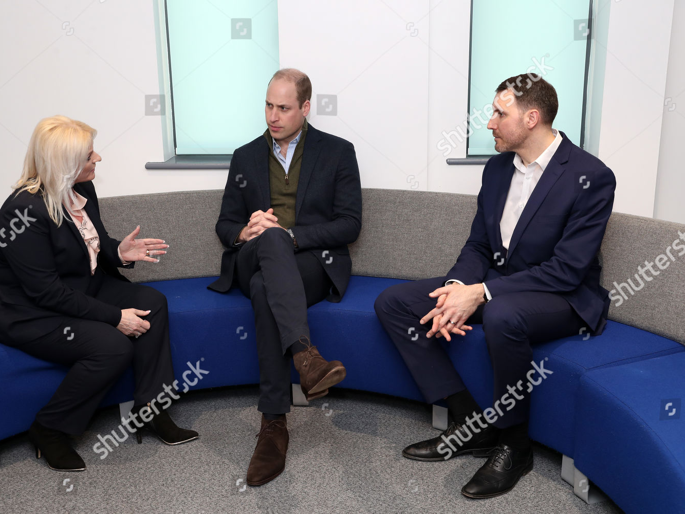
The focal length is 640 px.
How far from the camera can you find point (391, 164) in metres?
3.32

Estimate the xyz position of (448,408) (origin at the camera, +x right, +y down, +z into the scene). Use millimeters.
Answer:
(420, 598, 2523)

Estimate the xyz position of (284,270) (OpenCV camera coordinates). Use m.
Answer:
(-0.23, 0.05, 2.47)

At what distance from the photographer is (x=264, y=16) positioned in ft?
11.2

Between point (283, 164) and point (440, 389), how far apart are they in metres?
1.29

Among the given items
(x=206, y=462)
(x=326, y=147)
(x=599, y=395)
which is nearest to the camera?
(x=599, y=395)

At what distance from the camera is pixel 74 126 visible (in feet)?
7.62

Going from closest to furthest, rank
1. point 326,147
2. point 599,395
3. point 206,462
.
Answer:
point 599,395
point 206,462
point 326,147

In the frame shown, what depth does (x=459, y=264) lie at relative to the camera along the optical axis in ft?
8.60

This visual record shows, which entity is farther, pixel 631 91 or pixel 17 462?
pixel 631 91

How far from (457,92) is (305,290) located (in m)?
1.33

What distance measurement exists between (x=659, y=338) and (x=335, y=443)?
1.26 m

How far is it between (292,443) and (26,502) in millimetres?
953

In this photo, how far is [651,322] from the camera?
236 cm

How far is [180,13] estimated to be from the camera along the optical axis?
3.45 m

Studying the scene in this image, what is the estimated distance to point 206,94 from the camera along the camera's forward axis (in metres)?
3.54

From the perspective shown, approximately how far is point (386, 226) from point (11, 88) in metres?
2.12

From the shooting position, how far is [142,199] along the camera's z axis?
310cm

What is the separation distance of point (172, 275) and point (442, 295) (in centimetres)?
145

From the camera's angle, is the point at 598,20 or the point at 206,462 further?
the point at 598,20

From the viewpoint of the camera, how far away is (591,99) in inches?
130

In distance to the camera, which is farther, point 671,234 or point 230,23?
point 230,23

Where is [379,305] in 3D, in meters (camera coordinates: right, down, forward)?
(0.15, 0.19, 2.55)
